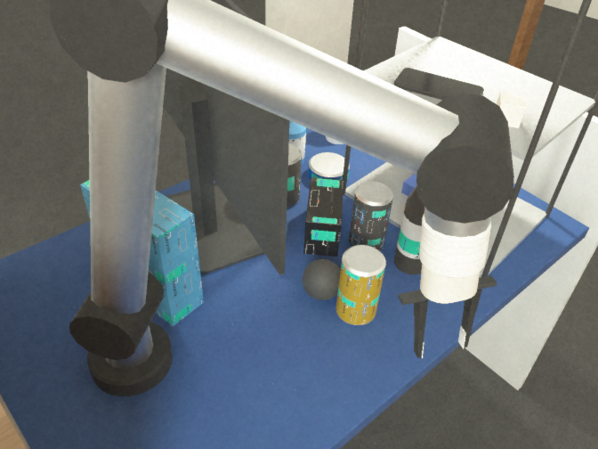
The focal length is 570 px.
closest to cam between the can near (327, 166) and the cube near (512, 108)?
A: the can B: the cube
B
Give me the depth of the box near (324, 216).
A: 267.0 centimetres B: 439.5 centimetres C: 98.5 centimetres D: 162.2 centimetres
C
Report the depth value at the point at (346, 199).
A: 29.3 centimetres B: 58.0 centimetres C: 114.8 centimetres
C
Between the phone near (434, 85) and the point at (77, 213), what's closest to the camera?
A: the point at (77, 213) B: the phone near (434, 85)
B
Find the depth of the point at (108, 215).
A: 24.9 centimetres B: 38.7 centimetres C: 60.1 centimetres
C
